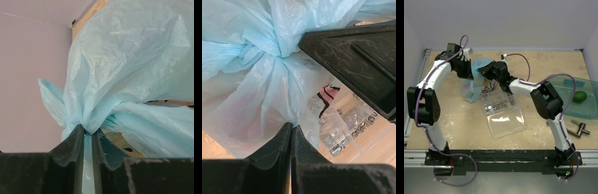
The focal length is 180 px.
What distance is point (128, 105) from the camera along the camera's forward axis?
0.438ft

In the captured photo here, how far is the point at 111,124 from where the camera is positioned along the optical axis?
0.454ft

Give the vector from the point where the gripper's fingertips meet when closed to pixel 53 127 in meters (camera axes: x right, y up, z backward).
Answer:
(-0.139, -0.072, -0.432)

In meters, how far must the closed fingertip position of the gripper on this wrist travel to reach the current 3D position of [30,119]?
0.451

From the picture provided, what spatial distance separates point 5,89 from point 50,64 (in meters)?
0.164

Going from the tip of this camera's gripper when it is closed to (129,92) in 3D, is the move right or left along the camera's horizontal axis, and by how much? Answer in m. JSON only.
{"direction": "right", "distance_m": 0.033}

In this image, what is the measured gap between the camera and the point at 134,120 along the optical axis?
0.444ft

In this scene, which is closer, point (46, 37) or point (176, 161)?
point (176, 161)

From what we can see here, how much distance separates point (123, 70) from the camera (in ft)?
0.436

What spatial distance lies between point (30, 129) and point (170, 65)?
1.651 ft

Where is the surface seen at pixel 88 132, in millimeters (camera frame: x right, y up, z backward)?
(-7, -25, -127)

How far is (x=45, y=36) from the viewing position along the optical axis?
58.4 cm

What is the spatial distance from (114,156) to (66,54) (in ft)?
1.879

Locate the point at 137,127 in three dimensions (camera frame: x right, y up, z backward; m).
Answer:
(0.030, -0.023, -0.133)

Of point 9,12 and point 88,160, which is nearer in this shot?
point 88,160

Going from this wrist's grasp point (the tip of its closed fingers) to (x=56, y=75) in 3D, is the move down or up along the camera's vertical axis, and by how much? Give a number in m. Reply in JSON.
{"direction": "up", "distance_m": 0.102}

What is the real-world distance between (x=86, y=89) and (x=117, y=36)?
5.0cm

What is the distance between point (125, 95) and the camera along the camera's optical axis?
136 mm

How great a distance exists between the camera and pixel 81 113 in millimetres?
137

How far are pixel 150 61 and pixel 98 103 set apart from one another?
0.175ft

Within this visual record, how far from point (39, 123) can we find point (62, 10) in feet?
1.165

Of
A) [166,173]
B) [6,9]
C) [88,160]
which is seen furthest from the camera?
[6,9]

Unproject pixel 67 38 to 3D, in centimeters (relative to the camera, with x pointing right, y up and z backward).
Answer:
(-10.6, 20.5, -61.9)

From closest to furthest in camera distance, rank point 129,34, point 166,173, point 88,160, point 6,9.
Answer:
point 166,173 → point 88,160 → point 129,34 → point 6,9

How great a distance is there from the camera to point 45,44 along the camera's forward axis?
1.911ft

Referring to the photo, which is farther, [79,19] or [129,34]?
[79,19]

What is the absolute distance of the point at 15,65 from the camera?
0.536 m
